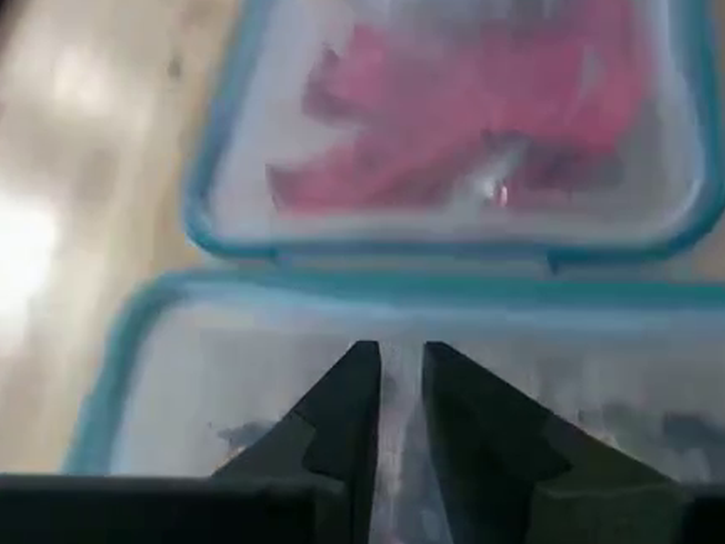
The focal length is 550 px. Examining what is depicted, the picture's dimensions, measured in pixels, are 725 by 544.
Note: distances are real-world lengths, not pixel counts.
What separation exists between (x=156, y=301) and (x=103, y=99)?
174 mm

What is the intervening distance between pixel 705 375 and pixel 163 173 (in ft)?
0.931

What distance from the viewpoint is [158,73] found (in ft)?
1.179

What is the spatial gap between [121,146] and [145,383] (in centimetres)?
16.1

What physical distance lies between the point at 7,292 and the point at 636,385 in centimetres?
33.0

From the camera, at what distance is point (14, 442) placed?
265 millimetres

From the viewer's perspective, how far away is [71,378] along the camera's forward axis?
272 millimetres

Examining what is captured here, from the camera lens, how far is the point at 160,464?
23.9 centimetres

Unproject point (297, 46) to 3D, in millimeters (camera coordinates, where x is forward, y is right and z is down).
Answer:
(329, -39, -137)

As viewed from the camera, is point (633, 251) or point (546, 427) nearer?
point (546, 427)

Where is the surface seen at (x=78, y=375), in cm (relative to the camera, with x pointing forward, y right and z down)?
(27.2, -14.5, 5.3)

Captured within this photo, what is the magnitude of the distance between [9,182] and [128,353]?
180 millimetres

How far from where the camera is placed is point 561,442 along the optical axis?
0.066 m

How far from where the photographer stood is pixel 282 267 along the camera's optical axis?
26.8cm

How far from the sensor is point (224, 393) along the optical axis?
24.7 centimetres

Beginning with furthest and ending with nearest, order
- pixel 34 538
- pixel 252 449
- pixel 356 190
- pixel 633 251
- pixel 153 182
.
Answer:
pixel 153 182 > pixel 356 190 > pixel 633 251 > pixel 252 449 > pixel 34 538

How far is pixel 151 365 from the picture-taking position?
0.862ft

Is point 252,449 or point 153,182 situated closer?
point 252,449

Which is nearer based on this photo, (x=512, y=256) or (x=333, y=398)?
(x=333, y=398)

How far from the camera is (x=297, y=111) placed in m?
0.306

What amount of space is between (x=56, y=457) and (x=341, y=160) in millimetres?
202

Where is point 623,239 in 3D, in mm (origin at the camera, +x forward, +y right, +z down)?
(222, 106, -13)

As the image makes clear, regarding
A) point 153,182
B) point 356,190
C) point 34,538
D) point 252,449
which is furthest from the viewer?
point 153,182
